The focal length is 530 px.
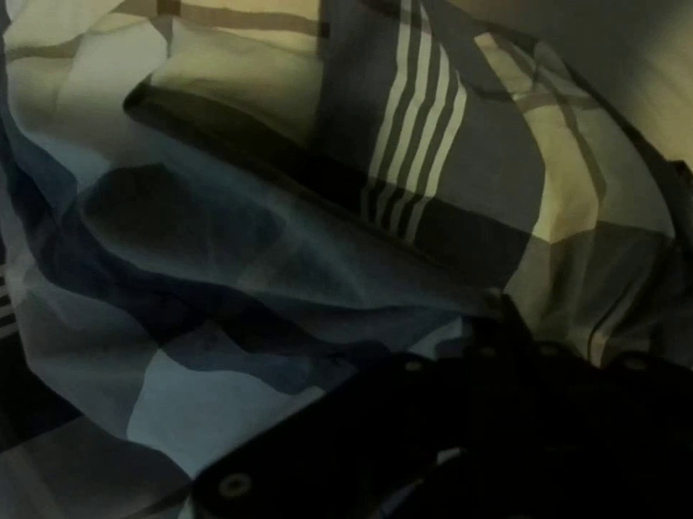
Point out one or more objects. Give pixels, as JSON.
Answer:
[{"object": "blanket", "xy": [340, 249]}]

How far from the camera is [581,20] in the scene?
0.39 m

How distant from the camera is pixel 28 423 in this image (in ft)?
1.04

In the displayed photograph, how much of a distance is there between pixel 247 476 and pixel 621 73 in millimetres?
424

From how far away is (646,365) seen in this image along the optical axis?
11.3cm

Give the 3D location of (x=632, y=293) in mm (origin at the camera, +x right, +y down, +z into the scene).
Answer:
(176, 21, 313)

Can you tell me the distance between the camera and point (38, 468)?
0.32 meters

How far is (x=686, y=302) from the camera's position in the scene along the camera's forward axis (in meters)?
0.31

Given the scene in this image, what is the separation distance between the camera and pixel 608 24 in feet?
1.29

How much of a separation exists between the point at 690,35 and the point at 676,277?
23.5 cm

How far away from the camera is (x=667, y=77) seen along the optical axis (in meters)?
0.41

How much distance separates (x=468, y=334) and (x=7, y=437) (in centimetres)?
29.4

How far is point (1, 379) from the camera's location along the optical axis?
312 mm

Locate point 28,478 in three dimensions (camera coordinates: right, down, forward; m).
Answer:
(-0.180, 0.125, 0.319)
